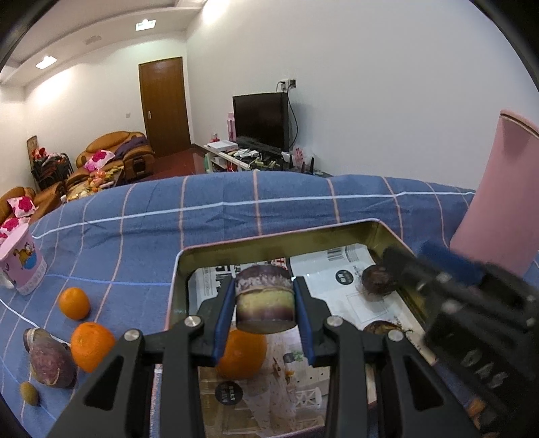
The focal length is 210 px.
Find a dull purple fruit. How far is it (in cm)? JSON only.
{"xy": [264, 292], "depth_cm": 9.8}
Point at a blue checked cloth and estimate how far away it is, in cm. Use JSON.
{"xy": [115, 244], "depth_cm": 22.2}
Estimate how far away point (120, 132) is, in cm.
271.2
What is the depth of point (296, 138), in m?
1.466
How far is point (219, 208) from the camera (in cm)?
22.8
